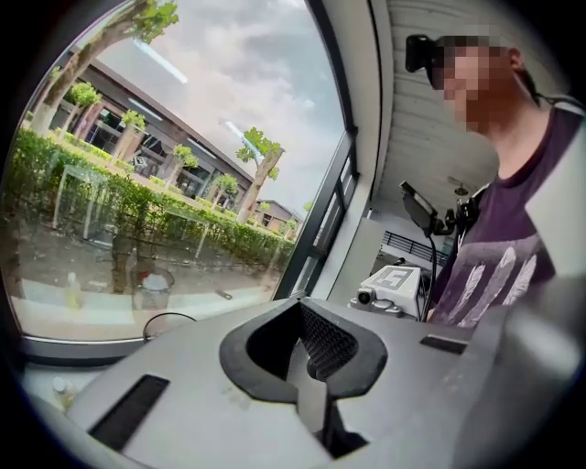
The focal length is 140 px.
In the depth comparison of pixel x=265, y=196 and pixel x=327, y=260, the closer one is pixel x=265, y=196.
Checking pixel x=293, y=274 against pixel x=346, y=192, the farther from the camera turns out to be pixel x=346, y=192.
The range from the camera to pixel x=352, y=226 is seventy-three inches.
The scene depth at pixel x=368, y=119 is forty inches.
The distance from the camera to pixel x=363, y=131 is forty-seven inches.
The distance of pixel x=352, y=226 from pixel x=368, y=119 is about fifty-two inches.
